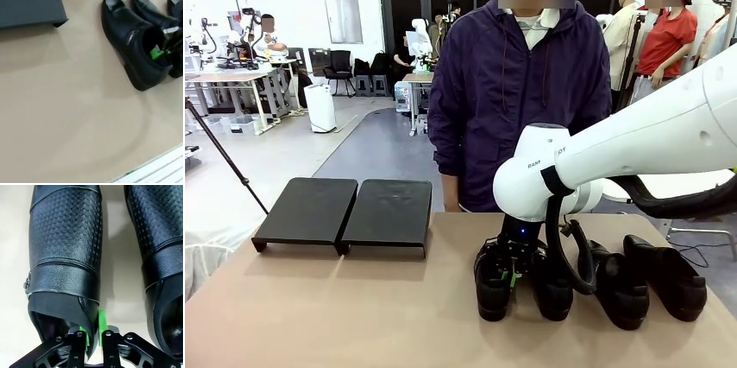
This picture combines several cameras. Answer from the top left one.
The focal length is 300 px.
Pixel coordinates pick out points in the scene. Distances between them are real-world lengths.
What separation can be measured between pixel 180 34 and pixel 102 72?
7.74 inches

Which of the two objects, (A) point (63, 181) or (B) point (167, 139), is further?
(B) point (167, 139)

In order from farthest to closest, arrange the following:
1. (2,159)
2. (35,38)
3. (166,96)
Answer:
(166,96)
(35,38)
(2,159)

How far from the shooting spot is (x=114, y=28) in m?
0.724

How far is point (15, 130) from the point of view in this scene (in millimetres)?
542

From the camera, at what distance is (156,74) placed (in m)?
0.676

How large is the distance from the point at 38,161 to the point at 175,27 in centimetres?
39.2

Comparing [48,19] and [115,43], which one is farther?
[115,43]

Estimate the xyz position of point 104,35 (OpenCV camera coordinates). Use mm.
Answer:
(35, -138, 742)

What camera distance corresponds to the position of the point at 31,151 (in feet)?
1.772

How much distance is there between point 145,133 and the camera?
2.242 feet

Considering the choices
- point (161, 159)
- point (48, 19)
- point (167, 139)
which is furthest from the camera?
point (161, 159)

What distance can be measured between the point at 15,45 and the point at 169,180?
22.36 inches

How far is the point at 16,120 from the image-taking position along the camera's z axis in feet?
1.804

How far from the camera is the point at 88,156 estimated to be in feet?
1.938

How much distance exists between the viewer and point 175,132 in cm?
72.9

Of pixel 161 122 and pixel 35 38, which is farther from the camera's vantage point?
pixel 161 122

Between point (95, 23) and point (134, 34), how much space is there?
0.111 m

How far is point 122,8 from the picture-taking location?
761mm

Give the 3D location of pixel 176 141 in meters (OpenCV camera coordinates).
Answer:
(0.212, 0.118, 0.720)

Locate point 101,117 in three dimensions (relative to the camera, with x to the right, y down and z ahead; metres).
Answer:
(0.022, 0.054, 0.643)

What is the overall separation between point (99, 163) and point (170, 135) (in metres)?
0.215

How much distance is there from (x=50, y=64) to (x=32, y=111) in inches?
4.58
